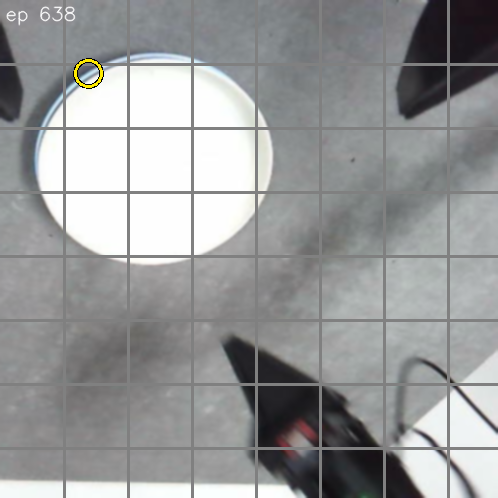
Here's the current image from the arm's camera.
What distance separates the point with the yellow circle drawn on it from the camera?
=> 388 millimetres
